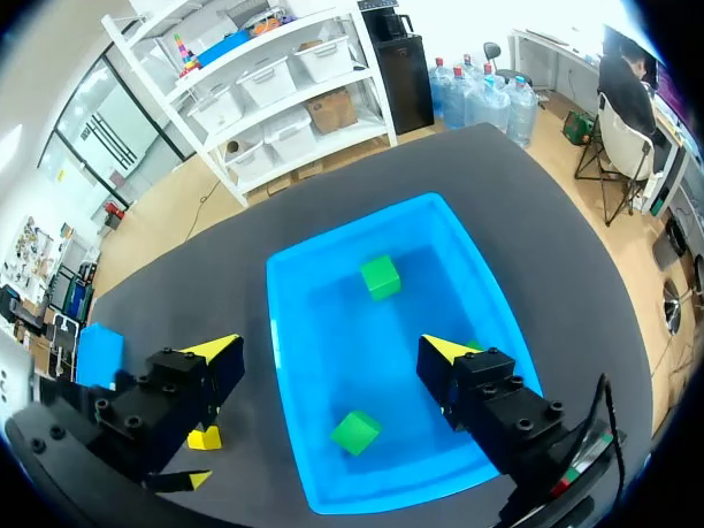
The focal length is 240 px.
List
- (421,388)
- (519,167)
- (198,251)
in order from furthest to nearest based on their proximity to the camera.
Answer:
(198,251), (519,167), (421,388)

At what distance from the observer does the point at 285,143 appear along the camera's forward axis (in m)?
1.272

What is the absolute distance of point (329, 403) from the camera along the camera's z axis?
0.200m

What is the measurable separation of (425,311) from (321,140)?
4.828 feet

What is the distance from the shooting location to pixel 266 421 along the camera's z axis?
20.9 centimetres

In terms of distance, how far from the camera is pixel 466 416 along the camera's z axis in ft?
0.202

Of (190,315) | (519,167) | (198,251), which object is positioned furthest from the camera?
(198,251)

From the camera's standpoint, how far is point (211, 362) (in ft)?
0.245

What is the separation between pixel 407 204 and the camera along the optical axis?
208 mm

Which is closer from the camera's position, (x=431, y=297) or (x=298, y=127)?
(x=431, y=297)

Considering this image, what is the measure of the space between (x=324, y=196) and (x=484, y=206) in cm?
22.0

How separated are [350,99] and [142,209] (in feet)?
10.212

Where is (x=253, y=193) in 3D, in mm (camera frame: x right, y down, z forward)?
(-687, -491, 1560)

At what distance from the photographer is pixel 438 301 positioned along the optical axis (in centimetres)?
21.9

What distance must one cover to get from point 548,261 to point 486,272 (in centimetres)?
13.0

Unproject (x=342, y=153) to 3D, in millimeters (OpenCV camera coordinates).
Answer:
(-61, -743, 1522)

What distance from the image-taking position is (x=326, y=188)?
0.351 meters

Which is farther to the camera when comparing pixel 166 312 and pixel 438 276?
pixel 166 312

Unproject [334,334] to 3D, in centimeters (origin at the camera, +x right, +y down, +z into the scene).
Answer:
(-1.7, 6.9, 23.3)

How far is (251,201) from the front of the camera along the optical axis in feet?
5.005

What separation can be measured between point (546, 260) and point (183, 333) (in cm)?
49.3

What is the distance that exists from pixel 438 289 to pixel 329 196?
0.670ft

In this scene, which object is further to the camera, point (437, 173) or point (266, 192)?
point (266, 192)
